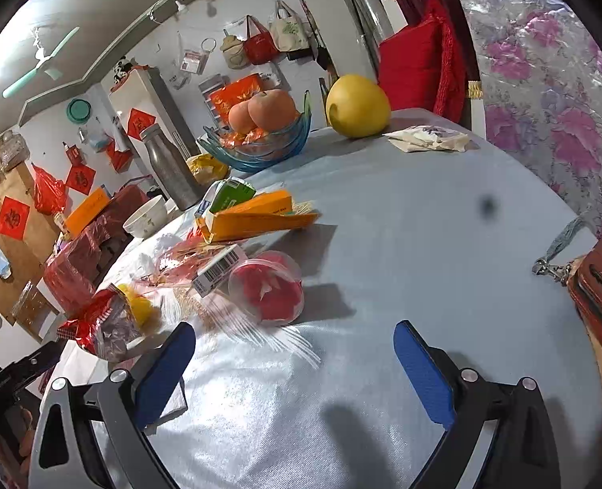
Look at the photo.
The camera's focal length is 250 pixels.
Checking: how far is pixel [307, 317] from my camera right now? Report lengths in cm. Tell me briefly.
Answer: In camera coordinates, pixel [307, 317] has a depth of 16.9 centimetres.
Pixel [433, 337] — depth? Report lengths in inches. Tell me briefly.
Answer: Pixel [433, 337] appears at a camera distance of 4.7 inches.
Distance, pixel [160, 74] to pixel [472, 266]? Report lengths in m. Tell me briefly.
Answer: The estimated distance from pixel [472, 266] to pixel [160, 74] is 2.961 metres.
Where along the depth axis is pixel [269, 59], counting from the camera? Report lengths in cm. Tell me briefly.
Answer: Pixel [269, 59] is at a depth of 175.3 centimetres.
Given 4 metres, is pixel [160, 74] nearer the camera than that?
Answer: yes
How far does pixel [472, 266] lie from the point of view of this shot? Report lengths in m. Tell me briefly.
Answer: Looking through the camera, pixel [472, 266] is about 0.143 metres away.
